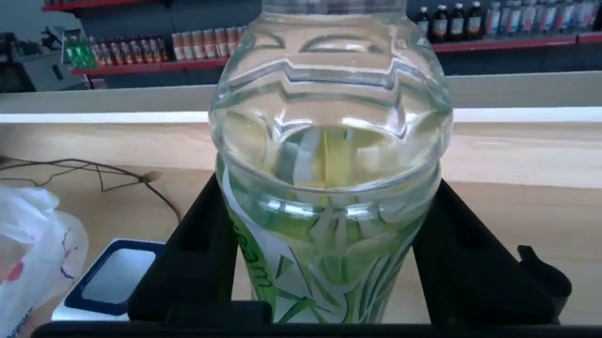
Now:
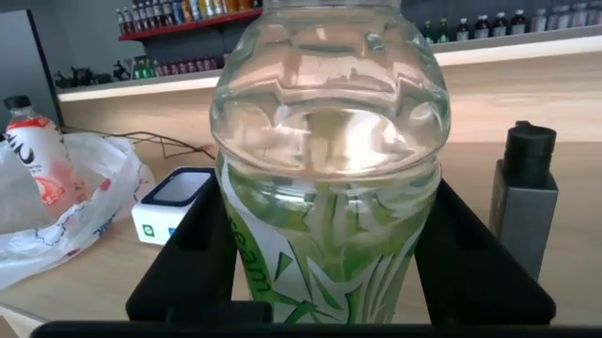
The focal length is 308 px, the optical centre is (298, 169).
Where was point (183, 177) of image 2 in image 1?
[122, 257]
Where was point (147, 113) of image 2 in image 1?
[78, 131]
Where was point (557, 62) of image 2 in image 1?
hidden
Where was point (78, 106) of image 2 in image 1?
out of view
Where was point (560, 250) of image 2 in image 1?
out of view
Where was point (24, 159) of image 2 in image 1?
out of view
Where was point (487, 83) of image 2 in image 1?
[467, 128]
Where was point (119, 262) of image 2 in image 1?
out of view
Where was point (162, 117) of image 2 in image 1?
[97, 137]
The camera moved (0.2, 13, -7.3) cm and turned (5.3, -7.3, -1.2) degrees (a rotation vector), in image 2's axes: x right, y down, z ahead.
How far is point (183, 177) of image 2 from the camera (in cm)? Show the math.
In image 1: (122, 257)
Lens distortion: small
Without the rotation = (122, 257) rotated by (-5.3, 7.3, 1.2) degrees = (165, 279)
Disparity in y = 279 − 177 = 102 px
Pixels from centre = 279 − 169 = 110 px
Depth = (focal length × move down − pixels from centre × move ahead) / disparity = (308 × 13 − 110 × (-7.3)) / 102 = (4004 − (-803)) / 102 = 4807 / 102 = 47.1 cm
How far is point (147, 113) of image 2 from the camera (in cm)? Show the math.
In image 1: (78, 131)
Lens distortion: small
Without the rotation = (78, 131) rotated by (-5.3, 7.3, 1.2) degrees = (134, 158)
Disparity in y = 158 − 113 = 45 px
Pixels from centre = 158 − 169 = -11 px
Depth = (focal length × move down − pixels from centre × move ahead) / disparity = (308 × 13 − (-11) × (-7.3)) / 45 = (4004 − 80.3) / 45 = 3923.7 / 45 = 87.2 cm
